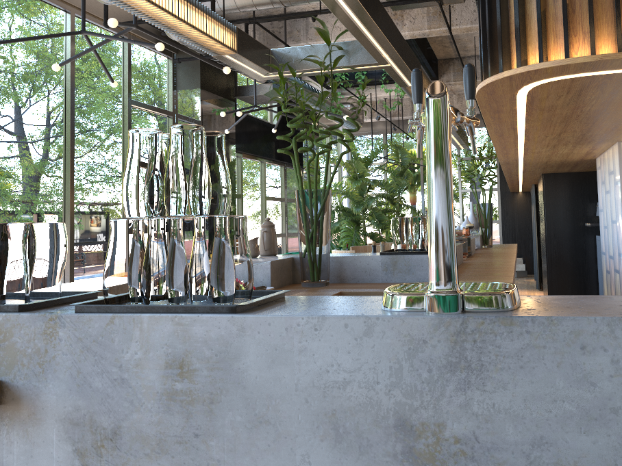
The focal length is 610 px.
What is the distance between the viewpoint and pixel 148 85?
7942 millimetres

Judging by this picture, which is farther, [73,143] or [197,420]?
[73,143]

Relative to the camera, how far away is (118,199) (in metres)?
7.39

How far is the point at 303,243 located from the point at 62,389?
1.90 metres

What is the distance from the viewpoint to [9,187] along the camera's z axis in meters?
5.91

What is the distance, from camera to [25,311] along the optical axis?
152 cm

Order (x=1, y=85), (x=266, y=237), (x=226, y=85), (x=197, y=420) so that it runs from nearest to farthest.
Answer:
(x=197, y=420), (x=266, y=237), (x=1, y=85), (x=226, y=85)

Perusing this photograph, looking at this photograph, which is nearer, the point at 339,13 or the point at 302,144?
the point at 339,13

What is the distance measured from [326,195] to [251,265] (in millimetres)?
1766

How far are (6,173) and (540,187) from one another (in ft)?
24.0

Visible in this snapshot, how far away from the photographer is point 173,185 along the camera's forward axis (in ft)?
4.55

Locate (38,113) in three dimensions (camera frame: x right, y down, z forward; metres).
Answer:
(-2.68, -1.19, 6.21)

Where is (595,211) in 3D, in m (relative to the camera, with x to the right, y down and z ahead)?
(4.07, -0.30, 8.38)

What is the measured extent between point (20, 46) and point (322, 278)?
4.44 meters

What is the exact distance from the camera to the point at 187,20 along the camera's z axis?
2779mm

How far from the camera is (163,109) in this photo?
815cm

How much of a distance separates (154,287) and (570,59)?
195 centimetres

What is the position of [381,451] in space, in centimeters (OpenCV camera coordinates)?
(14, 42, 120)

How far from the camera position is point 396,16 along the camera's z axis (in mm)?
8103

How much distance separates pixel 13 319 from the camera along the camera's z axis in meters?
1.49

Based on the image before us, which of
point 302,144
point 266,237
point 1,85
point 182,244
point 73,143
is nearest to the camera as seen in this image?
point 182,244

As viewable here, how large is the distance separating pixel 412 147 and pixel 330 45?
1235 centimetres

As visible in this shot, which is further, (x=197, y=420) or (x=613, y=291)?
(x=613, y=291)
